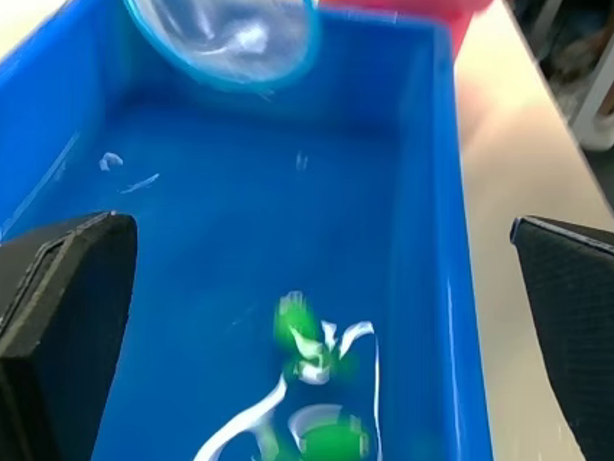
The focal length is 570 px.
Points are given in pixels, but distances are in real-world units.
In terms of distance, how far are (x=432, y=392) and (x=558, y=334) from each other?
7.6cm

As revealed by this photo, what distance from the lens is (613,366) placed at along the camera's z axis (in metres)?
0.072

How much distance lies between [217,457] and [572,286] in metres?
0.143

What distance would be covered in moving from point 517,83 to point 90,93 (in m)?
0.324

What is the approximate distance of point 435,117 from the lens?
0.773 ft

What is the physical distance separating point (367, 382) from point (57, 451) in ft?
0.528

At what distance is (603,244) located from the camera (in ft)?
0.253

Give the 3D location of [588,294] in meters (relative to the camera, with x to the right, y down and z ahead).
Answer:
(0.039, 0.009, 0.078)

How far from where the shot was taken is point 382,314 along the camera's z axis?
0.235 metres

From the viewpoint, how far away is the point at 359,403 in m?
0.205

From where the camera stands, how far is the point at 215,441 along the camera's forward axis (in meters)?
0.191

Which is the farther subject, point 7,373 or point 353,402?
point 353,402

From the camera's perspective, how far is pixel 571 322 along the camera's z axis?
0.271 feet

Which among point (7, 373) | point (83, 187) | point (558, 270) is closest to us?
point (7, 373)

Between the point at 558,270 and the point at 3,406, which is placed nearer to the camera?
the point at 3,406

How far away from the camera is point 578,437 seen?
0.080 meters

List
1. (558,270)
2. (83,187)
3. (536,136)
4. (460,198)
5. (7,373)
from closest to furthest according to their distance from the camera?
(7,373) → (558,270) → (460,198) → (83,187) → (536,136)

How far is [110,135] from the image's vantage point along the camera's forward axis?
0.312 meters

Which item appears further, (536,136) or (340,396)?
(536,136)

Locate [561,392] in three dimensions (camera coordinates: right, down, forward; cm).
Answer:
(3.8, 2.4, 8.5)

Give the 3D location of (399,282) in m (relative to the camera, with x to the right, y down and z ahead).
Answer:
(0.037, 0.021, 0.233)

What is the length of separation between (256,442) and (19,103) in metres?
0.174

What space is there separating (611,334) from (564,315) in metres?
0.012
